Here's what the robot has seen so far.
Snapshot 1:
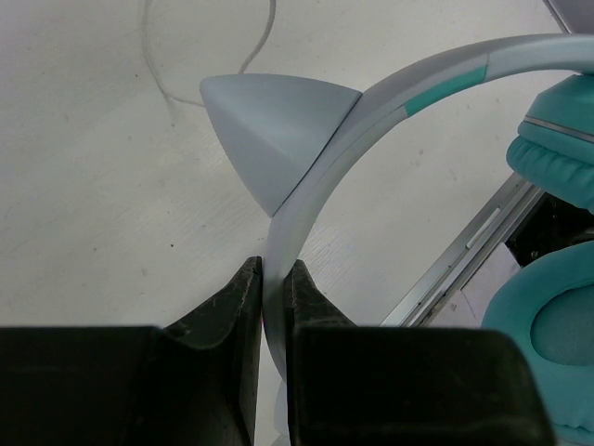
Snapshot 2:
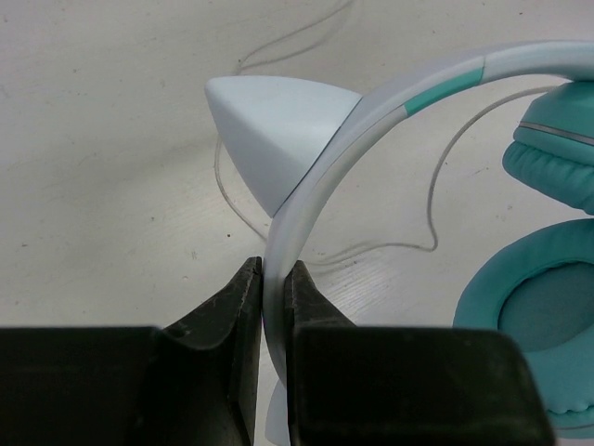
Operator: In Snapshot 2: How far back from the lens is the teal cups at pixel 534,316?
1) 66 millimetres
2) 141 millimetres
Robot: 2)
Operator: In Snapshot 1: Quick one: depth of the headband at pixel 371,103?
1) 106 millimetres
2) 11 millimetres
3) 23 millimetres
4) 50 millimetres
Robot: 1)
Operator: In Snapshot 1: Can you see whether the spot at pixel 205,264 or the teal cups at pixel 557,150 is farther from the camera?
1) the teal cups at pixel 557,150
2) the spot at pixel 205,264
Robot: 2)
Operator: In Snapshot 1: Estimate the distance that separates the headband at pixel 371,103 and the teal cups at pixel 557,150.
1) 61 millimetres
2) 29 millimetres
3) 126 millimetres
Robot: 1)
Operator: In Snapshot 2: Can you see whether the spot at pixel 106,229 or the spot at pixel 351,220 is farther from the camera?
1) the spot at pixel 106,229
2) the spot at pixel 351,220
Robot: 2)
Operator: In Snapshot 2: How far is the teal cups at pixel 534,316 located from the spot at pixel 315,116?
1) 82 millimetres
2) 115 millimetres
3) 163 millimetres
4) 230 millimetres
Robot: 2)
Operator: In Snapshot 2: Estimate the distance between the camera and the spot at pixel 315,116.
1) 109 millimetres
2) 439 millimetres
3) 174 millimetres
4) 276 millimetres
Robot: 1)
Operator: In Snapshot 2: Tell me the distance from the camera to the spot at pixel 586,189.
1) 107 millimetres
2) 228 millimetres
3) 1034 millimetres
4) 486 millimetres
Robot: 1)
